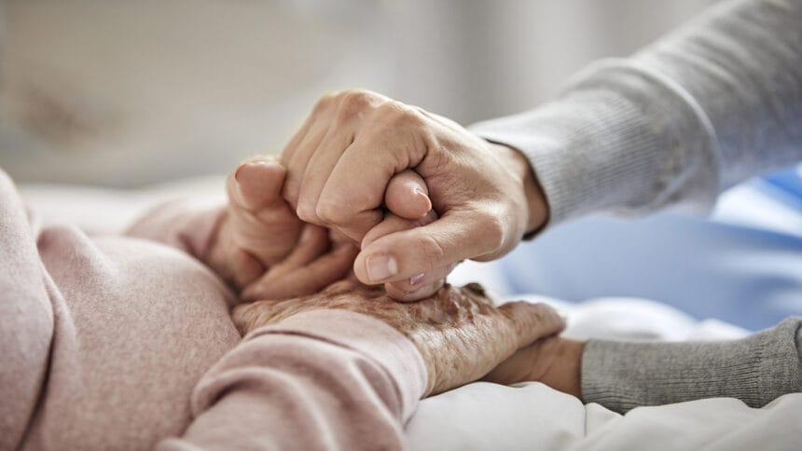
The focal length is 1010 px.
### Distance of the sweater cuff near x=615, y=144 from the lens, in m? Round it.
~0.44m

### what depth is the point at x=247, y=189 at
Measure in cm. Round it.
~37cm

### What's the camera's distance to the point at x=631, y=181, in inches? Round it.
~18in

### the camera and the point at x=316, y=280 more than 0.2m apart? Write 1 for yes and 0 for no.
1

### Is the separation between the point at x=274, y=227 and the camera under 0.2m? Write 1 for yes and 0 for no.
0

